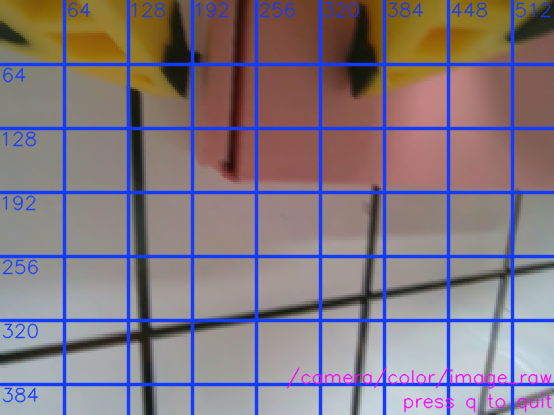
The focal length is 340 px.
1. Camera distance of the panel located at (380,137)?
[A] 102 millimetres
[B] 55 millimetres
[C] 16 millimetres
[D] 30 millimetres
[A]
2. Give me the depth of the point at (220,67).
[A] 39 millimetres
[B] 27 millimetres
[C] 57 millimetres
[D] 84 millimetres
[D]
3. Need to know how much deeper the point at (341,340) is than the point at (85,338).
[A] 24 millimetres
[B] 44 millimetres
[B]
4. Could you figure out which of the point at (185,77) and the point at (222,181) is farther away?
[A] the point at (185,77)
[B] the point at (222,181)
[B]
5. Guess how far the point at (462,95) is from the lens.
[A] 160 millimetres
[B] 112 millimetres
[B]
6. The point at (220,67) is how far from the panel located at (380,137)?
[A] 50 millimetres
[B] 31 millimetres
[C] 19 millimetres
[A]
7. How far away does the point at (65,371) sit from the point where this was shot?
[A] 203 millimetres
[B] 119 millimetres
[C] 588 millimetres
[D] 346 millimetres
[B]
